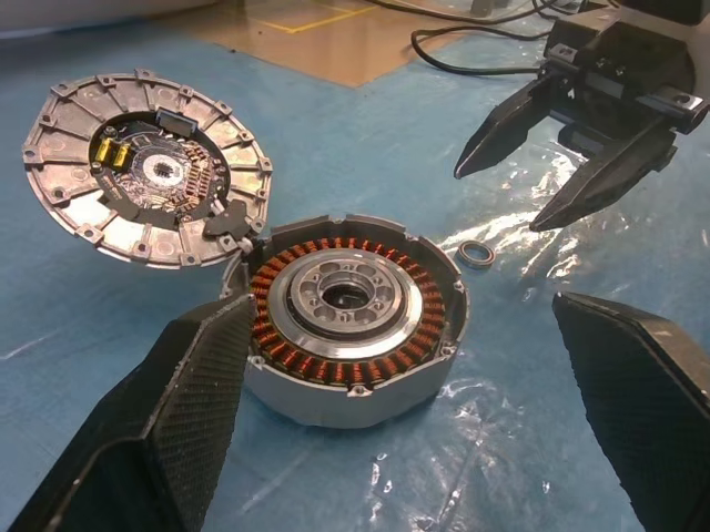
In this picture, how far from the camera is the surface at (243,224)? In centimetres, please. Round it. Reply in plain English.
Approximately 18 centimeters.
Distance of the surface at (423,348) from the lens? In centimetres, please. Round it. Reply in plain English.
Depth: 16 centimeters.
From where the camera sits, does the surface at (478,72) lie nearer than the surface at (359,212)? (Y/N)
N
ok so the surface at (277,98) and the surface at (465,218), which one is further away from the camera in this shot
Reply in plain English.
It would be the surface at (277,98).
